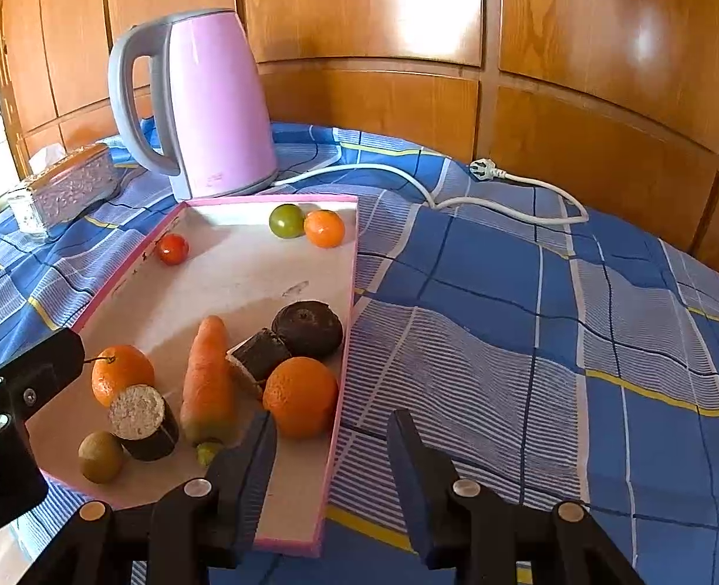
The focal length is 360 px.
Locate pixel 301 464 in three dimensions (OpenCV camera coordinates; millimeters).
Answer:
(-27, 84, 162)

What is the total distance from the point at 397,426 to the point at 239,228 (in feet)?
0.977

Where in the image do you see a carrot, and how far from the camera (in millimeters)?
[208, 377], 172 millimeters

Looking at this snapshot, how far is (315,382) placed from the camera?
0.166m

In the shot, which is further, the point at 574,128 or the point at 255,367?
the point at 574,128

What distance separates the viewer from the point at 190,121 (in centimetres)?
33.7

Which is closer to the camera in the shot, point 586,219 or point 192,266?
point 192,266

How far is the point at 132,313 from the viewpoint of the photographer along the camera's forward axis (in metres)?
0.244

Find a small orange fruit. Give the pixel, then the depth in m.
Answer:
(324, 228), 0.305 m

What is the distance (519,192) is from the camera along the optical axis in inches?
16.57

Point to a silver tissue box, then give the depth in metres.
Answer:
[66,186], 0.390 metres

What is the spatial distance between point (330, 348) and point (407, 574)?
13.0cm

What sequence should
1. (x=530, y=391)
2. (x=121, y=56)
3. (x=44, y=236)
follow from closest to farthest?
(x=530, y=391) → (x=121, y=56) → (x=44, y=236)

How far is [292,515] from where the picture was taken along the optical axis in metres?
0.141

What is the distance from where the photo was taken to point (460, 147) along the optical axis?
0.483m

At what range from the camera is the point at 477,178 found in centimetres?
47.5

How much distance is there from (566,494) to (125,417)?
0.237 meters

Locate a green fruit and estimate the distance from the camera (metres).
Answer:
(286, 219), 0.317 metres

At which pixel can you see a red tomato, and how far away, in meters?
(173, 249), 0.290 meters

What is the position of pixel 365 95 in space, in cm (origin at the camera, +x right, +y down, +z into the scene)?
(1.4, -29.4, 48.3)

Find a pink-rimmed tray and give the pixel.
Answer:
[338,383]

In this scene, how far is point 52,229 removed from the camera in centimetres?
38.5

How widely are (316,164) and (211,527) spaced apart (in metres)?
0.497
